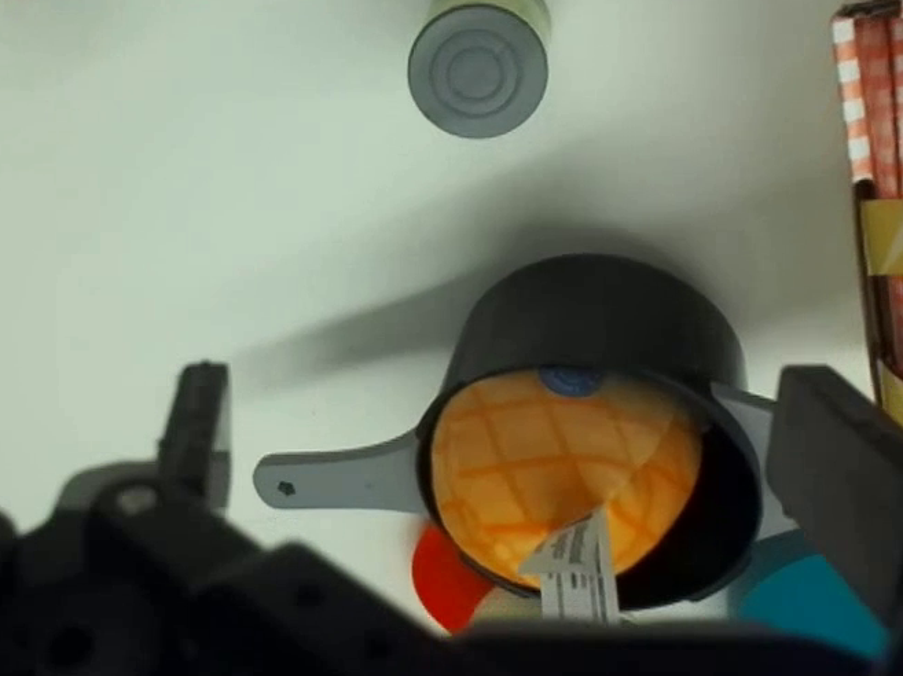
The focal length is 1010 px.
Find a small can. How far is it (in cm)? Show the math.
Location: (478, 57)
Edges: (410, 49), (546, 57)
Apparent size = √((546 - 410)² + (57 - 49)²) = 136 px
True size ≈ 4.2 cm
Depth = focal length × true size / apparent size = 1010 × 4.2 / 136 = 31.2 cm
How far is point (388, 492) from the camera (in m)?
0.384
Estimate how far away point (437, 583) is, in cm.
46.8
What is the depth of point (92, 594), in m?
0.112
